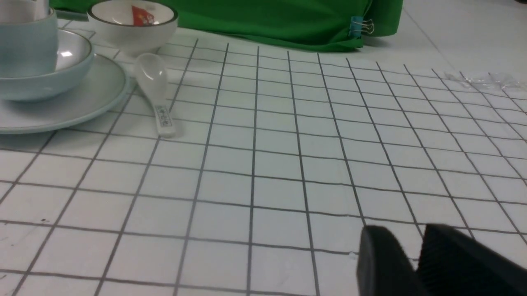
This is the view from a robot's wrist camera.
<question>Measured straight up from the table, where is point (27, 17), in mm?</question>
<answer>89 mm</answer>
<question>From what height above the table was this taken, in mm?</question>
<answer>228 mm</answer>
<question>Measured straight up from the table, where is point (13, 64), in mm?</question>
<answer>51 mm</answer>
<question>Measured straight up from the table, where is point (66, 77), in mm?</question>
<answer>46 mm</answer>
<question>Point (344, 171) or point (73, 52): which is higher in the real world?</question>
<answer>point (73, 52)</answer>
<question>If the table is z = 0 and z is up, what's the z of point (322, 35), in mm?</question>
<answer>20 mm</answer>
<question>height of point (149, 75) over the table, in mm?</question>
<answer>19 mm</answer>
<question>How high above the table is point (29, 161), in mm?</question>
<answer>0 mm</answer>
